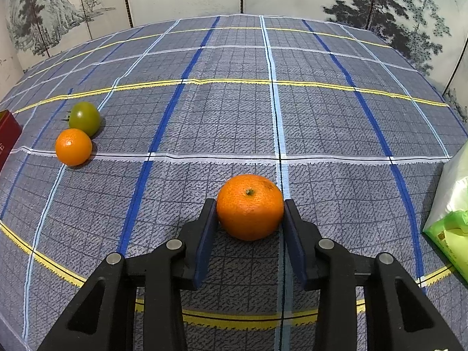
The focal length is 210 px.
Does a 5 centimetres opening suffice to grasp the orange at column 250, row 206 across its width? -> Yes
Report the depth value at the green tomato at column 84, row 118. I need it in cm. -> The camera is 15.0 centimetres from the green tomato at column 84, row 118.
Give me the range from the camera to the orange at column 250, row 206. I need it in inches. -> It's about 3.9 inches away.
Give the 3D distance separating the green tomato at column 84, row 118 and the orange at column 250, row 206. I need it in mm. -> The distance is about 176 millimetres.
